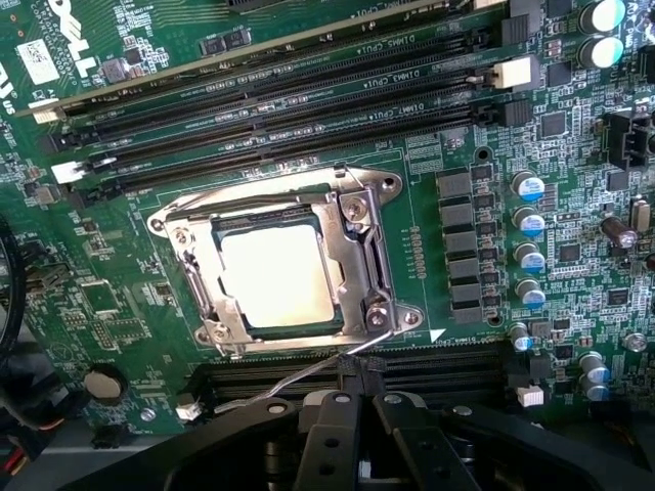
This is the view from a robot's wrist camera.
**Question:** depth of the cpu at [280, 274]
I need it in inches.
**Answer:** About 6.1in

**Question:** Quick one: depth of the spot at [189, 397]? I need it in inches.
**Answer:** About 7.1in

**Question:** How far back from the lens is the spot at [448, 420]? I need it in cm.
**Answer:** About 9.6cm

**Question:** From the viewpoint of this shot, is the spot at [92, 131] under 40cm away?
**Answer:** Yes

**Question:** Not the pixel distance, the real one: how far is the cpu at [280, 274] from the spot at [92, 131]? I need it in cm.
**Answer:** About 8.6cm

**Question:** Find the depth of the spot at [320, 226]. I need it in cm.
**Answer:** About 14.6cm

